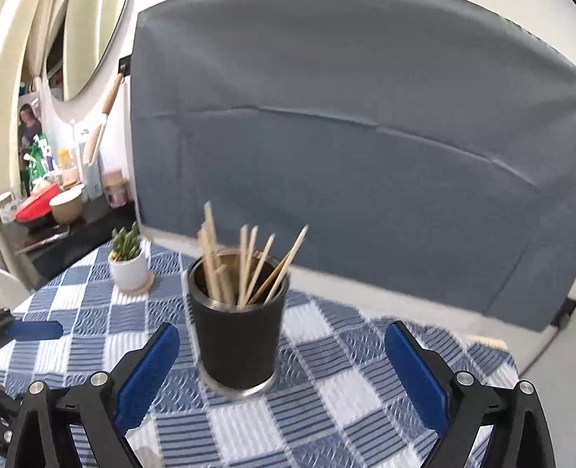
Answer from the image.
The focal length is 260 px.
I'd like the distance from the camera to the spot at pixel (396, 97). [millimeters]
355mm.
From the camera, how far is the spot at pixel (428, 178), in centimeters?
38.9cm.
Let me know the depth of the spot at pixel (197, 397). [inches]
10.7in.
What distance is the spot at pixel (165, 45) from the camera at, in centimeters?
42.2cm.
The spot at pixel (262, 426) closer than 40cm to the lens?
Yes.
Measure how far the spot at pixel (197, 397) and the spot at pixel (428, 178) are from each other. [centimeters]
48.8cm.
